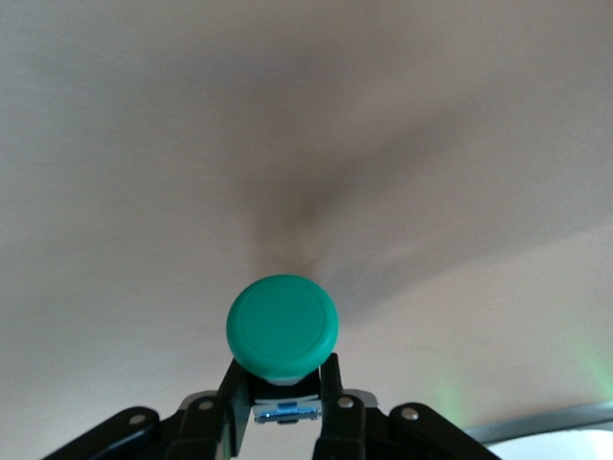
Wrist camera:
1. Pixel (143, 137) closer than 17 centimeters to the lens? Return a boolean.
true
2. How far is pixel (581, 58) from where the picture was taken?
about 10.7 centimeters
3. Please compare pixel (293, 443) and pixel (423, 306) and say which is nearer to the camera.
pixel (423, 306)
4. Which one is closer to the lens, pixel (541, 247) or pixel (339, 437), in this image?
pixel (339, 437)
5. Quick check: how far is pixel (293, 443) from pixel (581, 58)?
about 34.6 centimeters
